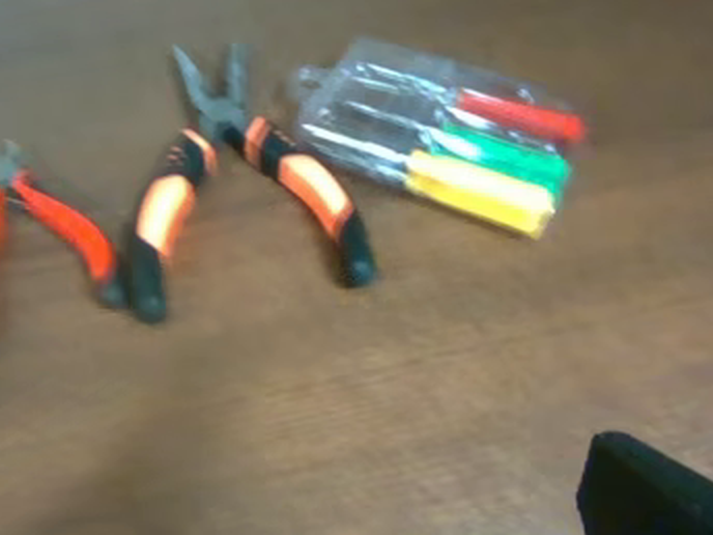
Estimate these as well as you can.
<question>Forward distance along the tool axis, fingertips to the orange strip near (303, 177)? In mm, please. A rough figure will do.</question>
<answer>188 mm</answer>
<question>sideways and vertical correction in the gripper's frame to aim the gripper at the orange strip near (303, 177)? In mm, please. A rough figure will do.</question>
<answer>right by 17 mm, down by 30 mm</answer>
